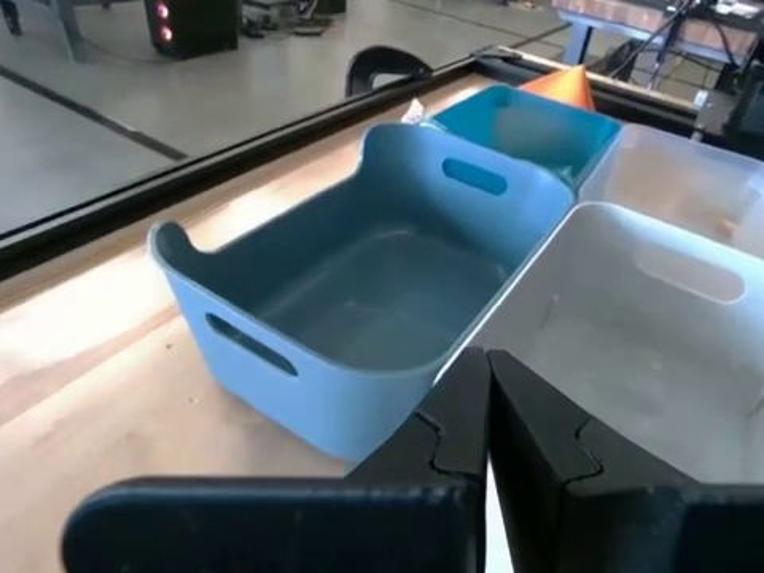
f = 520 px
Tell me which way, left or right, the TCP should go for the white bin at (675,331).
The white bin at (675,331)? right.

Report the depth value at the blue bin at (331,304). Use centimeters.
Its depth is about 31.2 cm.

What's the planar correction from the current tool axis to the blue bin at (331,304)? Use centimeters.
In the gripper's frame, pointing the fingers straight at the blue bin at (331,304) calls for a shift of 7.4 cm to the left and 5.9 cm down.

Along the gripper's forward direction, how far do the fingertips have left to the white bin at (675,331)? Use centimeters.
18.0 cm ahead.

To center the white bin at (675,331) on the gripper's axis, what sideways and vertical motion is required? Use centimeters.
Move 13.0 cm to the right and 7.0 cm down.

